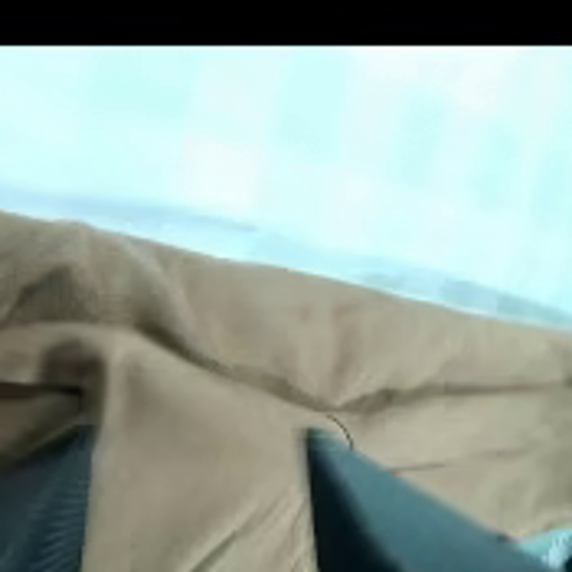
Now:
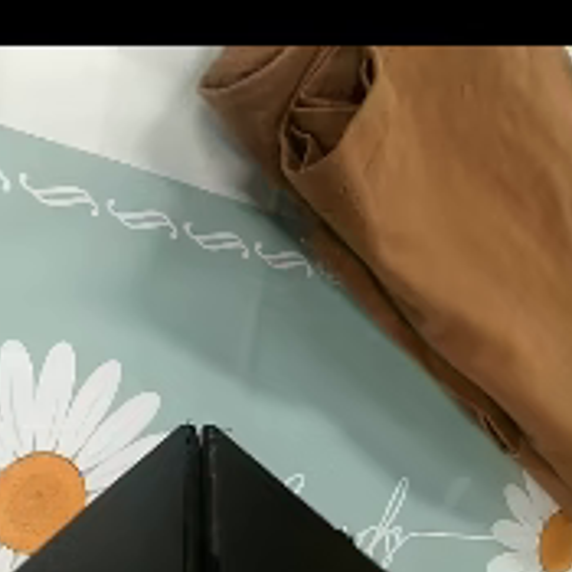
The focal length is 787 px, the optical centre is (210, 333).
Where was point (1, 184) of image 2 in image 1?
out of view
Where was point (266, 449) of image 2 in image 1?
out of view
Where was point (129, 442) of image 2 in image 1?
out of view
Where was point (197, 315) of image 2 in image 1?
out of view
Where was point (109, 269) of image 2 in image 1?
out of view
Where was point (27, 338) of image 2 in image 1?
out of view
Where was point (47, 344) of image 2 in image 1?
out of view
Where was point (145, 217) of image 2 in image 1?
out of view
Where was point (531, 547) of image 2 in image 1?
out of view
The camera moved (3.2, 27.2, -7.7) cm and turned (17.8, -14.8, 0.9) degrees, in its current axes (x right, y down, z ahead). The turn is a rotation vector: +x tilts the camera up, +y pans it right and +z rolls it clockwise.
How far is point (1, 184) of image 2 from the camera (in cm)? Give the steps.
Same point in image 1: out of view, so can't triangulate
Estimated depth ~ 27.6 cm
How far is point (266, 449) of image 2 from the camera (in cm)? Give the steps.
Same point in image 1: out of view, so can't triangulate
Estimated depth ~ 33.9 cm
